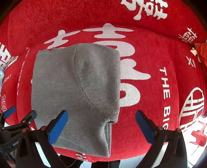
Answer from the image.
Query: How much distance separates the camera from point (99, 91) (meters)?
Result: around 0.143 m
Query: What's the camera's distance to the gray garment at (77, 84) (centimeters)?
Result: around 14.4 cm
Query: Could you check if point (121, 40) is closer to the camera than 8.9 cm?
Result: no
